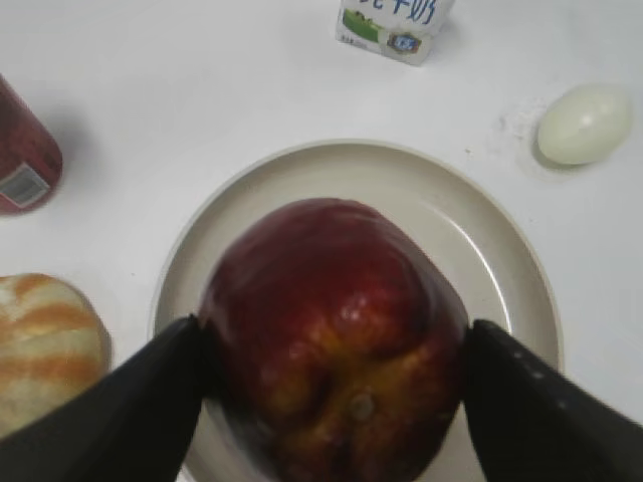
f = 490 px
Q1. From the camera's point of view, is the plate at pixel (x=501, y=261) more than 49 centimeters away? (yes/no)
A1. no

Q2. Depth-wise, which is further back, the spot at pixel (x=492, y=210) or the spot at pixel (x=621, y=425)? Use a full sentence.
A2. Of the spot at pixel (x=492, y=210) and the spot at pixel (x=621, y=425), the more remote from the camera is the spot at pixel (x=492, y=210).

Q3. Distance between the plate at pixel (x=501, y=261) and the apple at pixel (x=337, y=342) please
Answer in cm. Use a full sentence.
A3. The direct distance between the plate at pixel (x=501, y=261) and the apple at pixel (x=337, y=342) works out to 18.3 centimeters.

